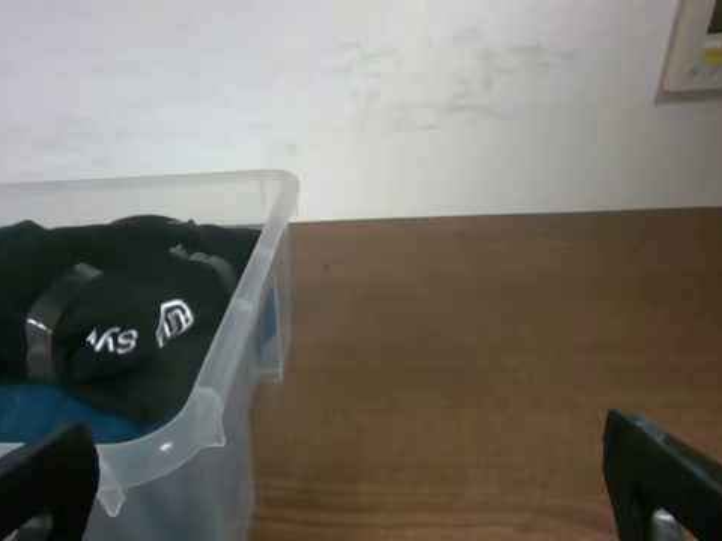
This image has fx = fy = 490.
Looking at this photo, what's the depth of the surface at 15,47? Reply in plain English.

The depth of the surface at 15,47 is 52.2 centimetres.

Which one's further back, the surface at 285,66 or the surface at 263,274? Reply in plain English.

Measured from the camera, the farther of the surface at 285,66 and the surface at 263,274 is the surface at 285,66.

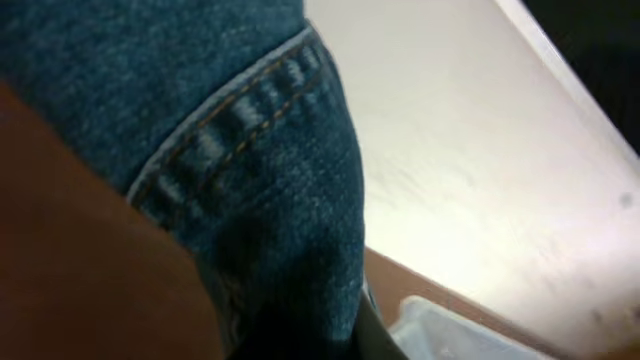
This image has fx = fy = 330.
Looking at this photo, what's the depth of the surface at 612,133? Reply in plain English.

The depth of the surface at 612,133 is 45.9 centimetres.

Which one's further back, the surface at 162,245 or the surface at 353,308? Reply in plain English.

Measured from the camera, the farther of the surface at 162,245 and the surface at 353,308 is the surface at 162,245.

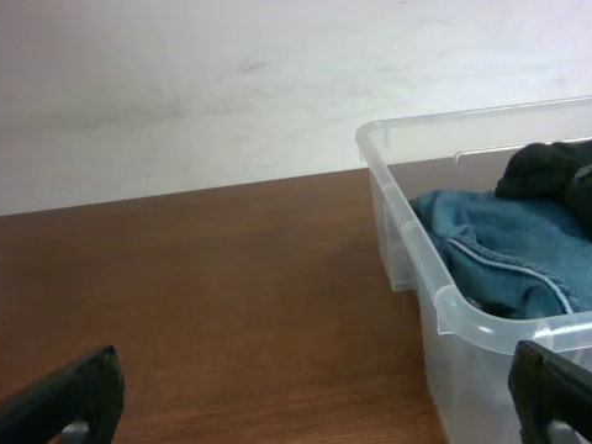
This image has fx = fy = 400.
Looking at this photo, what's the depth of the pale wall at 170,85? Reply in plain English.

The depth of the pale wall at 170,85 is 56.3 centimetres.

Which one's further back, the container at 448,307 or the surface at 313,106? Reply in plain English.

Measured from the camera, the farther of the container at 448,307 and the surface at 313,106 is the surface at 313,106.

